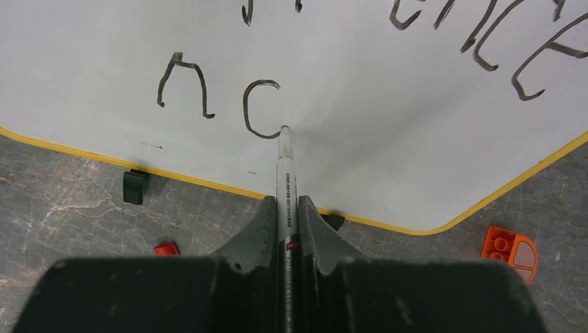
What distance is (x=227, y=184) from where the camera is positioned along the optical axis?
0.729 ft

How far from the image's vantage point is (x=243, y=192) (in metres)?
0.23

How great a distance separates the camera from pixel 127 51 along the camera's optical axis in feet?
0.48

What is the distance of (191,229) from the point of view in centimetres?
24.7

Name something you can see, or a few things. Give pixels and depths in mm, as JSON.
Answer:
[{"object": "marker", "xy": [286, 180], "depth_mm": 142}]

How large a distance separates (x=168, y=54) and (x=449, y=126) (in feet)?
0.51

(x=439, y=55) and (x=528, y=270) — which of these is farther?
(x=528, y=270)

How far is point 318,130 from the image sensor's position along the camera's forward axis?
7.05 inches

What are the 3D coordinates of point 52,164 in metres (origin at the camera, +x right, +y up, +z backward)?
(-0.177, 0.002, -0.219)

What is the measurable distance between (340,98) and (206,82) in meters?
0.07

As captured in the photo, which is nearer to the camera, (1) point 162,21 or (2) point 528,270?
(1) point 162,21

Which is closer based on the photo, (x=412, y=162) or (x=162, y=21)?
(x=162, y=21)

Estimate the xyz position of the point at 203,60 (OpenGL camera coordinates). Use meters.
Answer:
(-0.044, 0.053, -0.148)

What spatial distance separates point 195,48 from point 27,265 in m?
0.21

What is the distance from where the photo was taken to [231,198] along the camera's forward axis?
9.94 inches

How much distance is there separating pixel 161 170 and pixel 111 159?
1.30 inches

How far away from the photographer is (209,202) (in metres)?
0.25

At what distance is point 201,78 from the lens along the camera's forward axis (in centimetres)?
15.5
